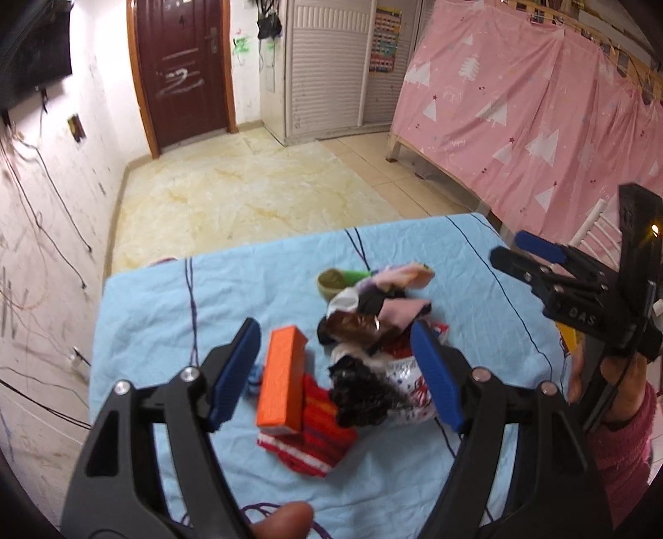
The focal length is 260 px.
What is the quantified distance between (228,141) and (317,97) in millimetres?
914

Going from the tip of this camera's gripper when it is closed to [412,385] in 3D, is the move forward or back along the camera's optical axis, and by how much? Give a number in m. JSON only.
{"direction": "forward", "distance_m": 0.036}

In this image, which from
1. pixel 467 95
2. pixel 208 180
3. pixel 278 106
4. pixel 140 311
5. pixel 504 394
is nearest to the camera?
pixel 504 394

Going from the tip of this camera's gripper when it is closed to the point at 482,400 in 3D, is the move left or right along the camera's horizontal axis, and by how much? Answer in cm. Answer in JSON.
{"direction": "right", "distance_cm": 4.2}

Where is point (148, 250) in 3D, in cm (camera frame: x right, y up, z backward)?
(-108.6, 6.8, -118.9)

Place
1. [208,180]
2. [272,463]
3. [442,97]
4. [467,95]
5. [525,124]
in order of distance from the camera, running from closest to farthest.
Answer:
[272,463] → [525,124] → [467,95] → [442,97] → [208,180]

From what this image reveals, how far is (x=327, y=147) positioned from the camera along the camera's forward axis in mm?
2008

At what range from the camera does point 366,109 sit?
83.03 inches

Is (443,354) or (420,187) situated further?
(420,187)

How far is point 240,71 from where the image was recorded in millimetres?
1718

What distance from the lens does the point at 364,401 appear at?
0.162 meters

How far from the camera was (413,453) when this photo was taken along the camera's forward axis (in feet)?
0.544

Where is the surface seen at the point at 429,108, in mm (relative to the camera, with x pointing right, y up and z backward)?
(627, 1026, -1394)

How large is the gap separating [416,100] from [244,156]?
137.3 centimetres

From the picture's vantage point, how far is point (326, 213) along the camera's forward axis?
147.3cm

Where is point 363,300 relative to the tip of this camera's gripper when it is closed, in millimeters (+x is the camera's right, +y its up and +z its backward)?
(24, 2, -89)

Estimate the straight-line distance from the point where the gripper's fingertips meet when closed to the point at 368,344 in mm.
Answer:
80

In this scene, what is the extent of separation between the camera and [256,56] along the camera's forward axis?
1668 millimetres

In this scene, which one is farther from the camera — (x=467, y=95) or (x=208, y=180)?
(x=208, y=180)

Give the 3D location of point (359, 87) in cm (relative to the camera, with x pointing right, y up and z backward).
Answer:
(21.3, 153.3, -186.2)

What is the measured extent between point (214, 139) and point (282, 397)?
2.552m

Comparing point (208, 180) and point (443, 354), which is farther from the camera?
point (208, 180)

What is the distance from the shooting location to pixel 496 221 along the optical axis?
1405 millimetres

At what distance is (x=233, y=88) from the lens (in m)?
1.820

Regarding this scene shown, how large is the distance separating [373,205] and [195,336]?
1458 mm

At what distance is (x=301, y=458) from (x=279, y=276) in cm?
18.4

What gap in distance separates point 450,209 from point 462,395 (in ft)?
5.780
